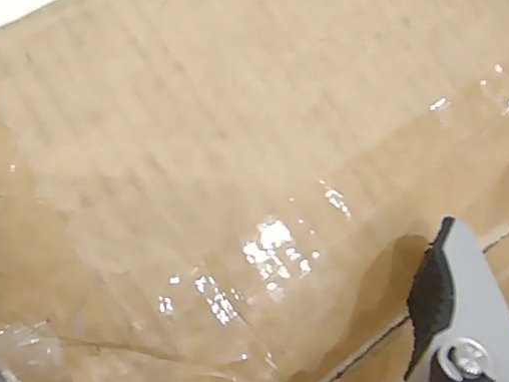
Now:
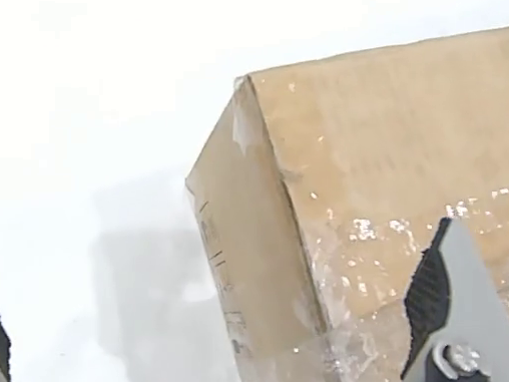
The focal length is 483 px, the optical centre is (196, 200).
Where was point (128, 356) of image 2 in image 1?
out of view
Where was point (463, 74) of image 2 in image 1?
out of view
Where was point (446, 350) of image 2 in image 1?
on the gripper
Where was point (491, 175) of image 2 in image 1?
[342, 131]
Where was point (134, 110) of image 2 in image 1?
out of view
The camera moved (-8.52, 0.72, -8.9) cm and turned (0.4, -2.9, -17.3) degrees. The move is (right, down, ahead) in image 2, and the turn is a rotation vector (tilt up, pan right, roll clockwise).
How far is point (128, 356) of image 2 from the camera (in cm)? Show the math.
In image 1: out of view, so can't triangulate
Estimated depth ~ 32.1 cm
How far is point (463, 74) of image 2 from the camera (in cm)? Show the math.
In image 1: out of view, so can't triangulate
Estimated depth ~ 22.6 cm
